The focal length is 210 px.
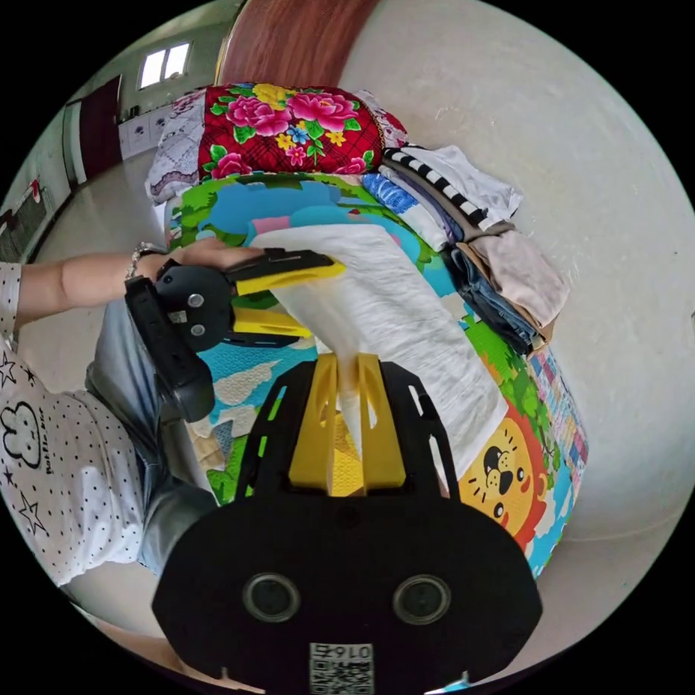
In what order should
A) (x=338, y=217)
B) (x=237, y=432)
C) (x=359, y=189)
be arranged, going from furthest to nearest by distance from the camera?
1. (x=359, y=189)
2. (x=338, y=217)
3. (x=237, y=432)

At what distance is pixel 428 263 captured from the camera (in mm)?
644

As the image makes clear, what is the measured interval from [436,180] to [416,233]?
22.6 centimetres

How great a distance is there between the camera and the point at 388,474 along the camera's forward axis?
6.0cm

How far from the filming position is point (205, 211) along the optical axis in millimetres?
455

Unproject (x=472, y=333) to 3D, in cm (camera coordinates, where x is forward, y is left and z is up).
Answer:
(55.2, -36.2, 4.4)

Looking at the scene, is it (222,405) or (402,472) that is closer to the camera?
(402,472)

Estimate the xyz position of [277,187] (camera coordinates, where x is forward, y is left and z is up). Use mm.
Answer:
(597, 243, 560)

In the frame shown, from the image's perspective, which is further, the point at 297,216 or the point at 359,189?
the point at 359,189

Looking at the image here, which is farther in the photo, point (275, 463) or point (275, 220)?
point (275, 220)

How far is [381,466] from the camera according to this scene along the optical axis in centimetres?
6.2

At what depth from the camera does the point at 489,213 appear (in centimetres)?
55.0

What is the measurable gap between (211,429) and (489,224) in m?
0.94

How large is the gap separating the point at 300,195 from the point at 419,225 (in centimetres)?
44.7

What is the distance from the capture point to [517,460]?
39.3 centimetres

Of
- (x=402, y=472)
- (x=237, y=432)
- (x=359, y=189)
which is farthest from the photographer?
(x=359, y=189)

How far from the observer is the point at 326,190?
2.207ft

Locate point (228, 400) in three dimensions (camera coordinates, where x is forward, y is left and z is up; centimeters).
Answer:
(29.0, 18.5, -8.0)

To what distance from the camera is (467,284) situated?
2.094 feet

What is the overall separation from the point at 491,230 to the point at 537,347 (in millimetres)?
444

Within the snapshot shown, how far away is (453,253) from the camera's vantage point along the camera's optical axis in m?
0.64

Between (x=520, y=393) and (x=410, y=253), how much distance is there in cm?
56.6

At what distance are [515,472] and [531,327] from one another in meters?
0.43
